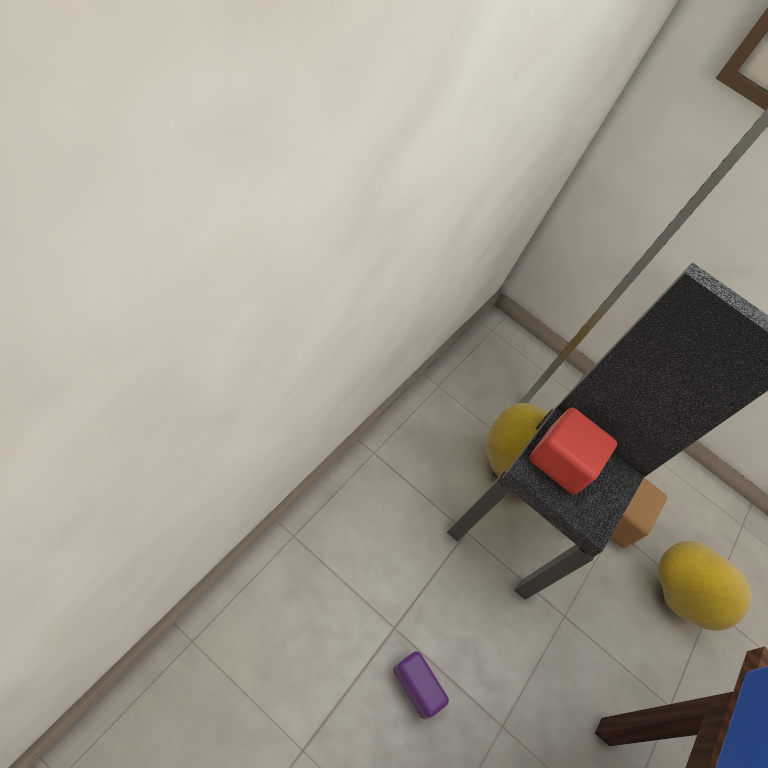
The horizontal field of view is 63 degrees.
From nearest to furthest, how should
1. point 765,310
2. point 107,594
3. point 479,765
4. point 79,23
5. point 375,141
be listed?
point 79,23 → point 375,141 → point 107,594 → point 479,765 → point 765,310

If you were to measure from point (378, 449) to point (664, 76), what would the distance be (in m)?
1.592

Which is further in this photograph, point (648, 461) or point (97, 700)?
point (648, 461)

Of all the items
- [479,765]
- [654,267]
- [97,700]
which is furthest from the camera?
[654,267]

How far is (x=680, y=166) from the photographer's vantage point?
215.1 centimetres

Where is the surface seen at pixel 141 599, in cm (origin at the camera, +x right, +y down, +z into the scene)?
(-58.2, 51.8, 151.7)

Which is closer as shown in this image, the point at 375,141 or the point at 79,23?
the point at 79,23

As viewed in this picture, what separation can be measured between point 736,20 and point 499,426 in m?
1.418

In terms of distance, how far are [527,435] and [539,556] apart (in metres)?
0.498

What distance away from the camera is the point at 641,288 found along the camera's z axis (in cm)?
250.2

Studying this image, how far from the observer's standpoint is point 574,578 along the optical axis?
234.5 cm

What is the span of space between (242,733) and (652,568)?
1.613 meters

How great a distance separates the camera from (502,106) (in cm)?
123.7

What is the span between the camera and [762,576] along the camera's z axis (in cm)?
257.2

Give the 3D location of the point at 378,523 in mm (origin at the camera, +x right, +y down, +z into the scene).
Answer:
(-20, 499, 2260)

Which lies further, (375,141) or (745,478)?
(745,478)

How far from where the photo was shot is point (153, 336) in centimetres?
76.2

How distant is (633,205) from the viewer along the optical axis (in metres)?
2.328

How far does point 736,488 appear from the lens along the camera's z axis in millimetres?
2768

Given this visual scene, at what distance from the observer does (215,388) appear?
1.022 m

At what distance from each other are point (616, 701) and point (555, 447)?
0.988m

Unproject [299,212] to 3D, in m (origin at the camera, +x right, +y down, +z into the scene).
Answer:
(-0.114, -0.231, 0.852)

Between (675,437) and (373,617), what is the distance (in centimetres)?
110.2
